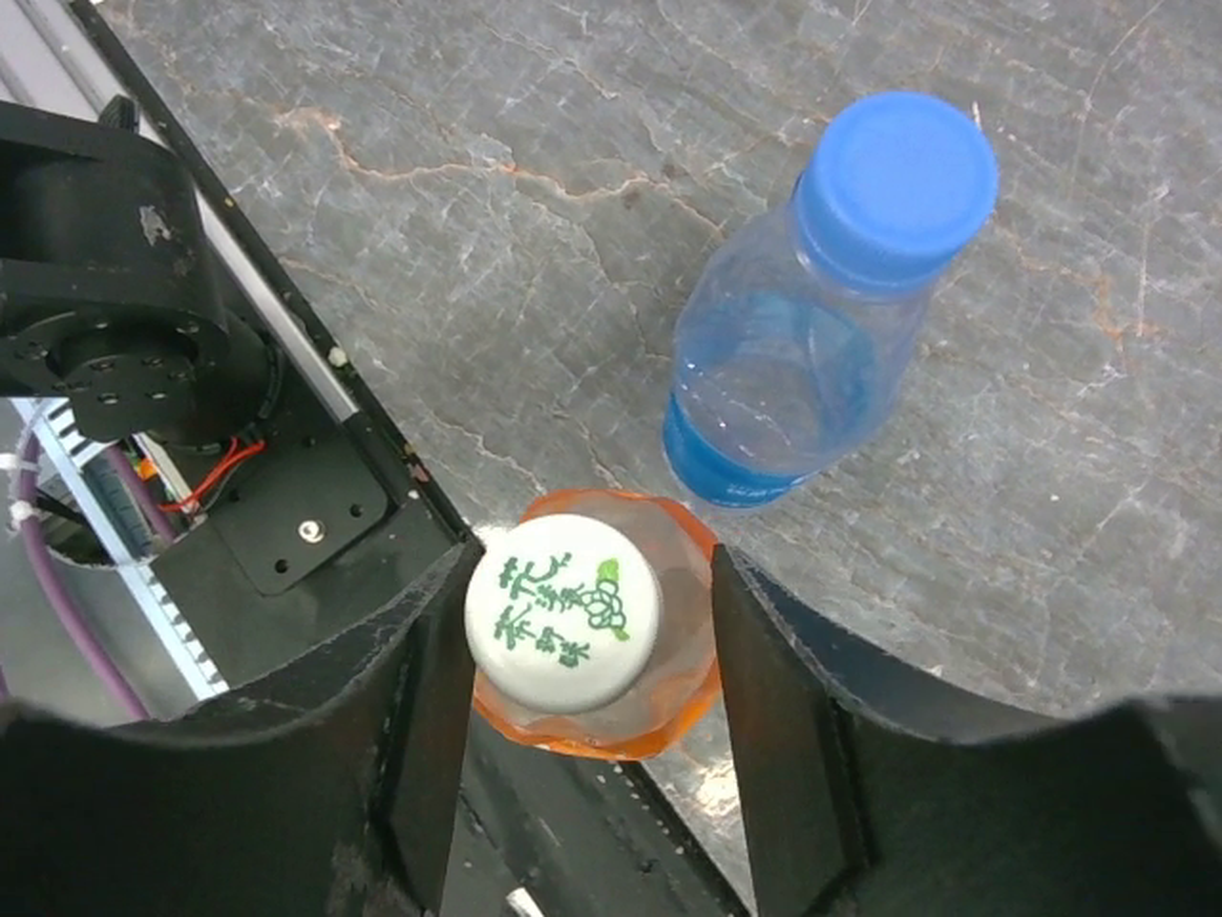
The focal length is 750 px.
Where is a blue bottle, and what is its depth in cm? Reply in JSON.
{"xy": [762, 383], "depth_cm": 18.8}
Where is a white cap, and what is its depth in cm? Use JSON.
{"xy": [564, 600], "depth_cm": 12.1}
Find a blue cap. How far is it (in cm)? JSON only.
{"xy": [900, 186], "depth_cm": 12.7}
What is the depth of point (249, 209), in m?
0.374
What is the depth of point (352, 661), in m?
0.089
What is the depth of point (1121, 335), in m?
0.351
